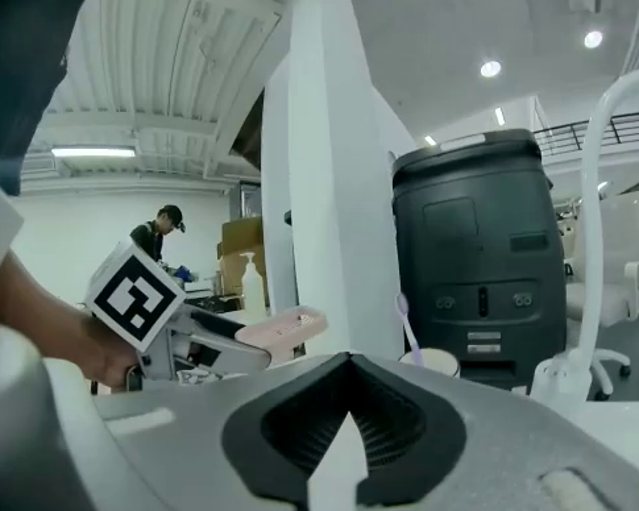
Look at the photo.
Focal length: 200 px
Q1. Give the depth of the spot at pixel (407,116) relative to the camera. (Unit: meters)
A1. 4.26 meters.

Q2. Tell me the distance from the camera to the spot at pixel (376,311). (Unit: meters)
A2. 0.49 meters.

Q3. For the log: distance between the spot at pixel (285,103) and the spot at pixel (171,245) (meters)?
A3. 3.13 meters.

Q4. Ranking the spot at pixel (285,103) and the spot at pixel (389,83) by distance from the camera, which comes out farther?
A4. The spot at pixel (389,83).

